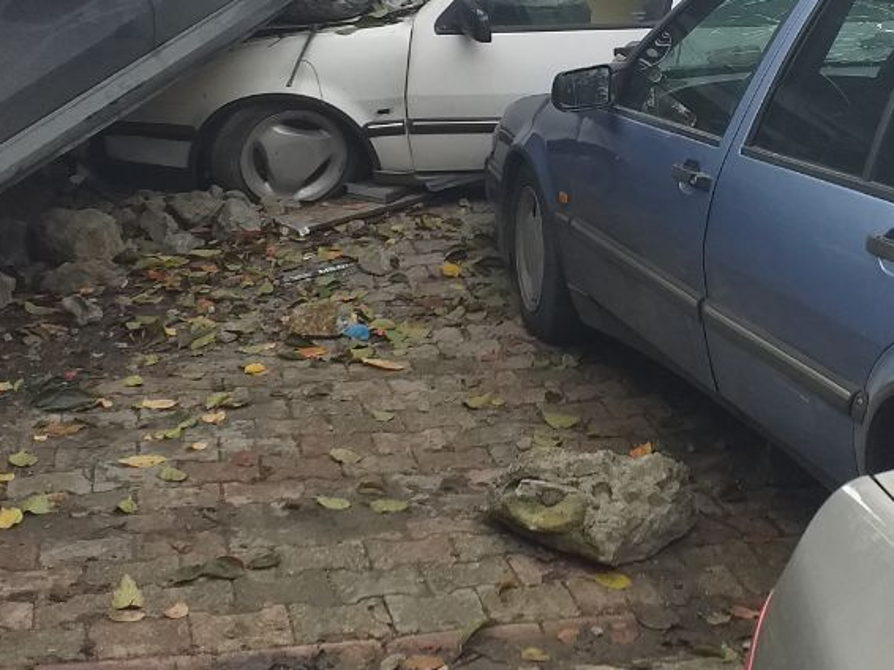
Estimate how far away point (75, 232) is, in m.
6.258
